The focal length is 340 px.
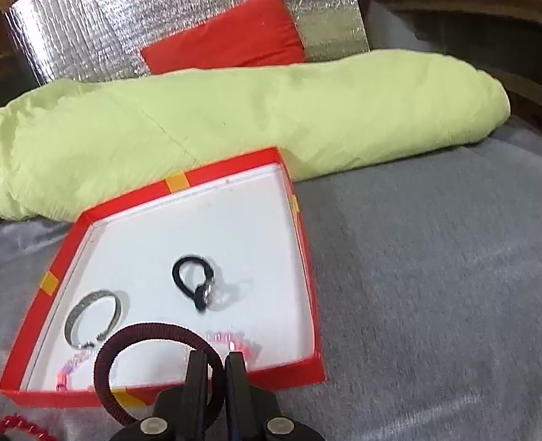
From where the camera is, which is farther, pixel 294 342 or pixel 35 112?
pixel 35 112

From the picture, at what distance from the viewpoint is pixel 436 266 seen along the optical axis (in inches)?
9.26

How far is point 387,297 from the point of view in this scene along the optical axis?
8.72 inches

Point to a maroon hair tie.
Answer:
[116, 346]

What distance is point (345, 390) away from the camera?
0.170 m

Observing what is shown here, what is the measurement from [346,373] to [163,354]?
0.414ft

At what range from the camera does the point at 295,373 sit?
0.167 m

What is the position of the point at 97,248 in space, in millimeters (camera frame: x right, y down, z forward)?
(-202, 29, 355)

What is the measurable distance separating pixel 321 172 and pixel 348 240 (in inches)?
4.70

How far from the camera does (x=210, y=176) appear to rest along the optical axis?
38.4cm

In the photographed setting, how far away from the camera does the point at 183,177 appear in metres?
0.383

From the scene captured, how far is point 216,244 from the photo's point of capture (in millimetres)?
299

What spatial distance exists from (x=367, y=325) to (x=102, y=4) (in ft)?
3.338

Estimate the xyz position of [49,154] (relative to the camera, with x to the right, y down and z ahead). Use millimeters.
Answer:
(-285, -99, 369)

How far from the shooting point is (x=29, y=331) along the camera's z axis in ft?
0.806

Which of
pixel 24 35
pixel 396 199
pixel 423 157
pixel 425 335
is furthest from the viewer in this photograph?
pixel 24 35

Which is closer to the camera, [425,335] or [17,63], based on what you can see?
[425,335]

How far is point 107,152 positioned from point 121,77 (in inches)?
25.68
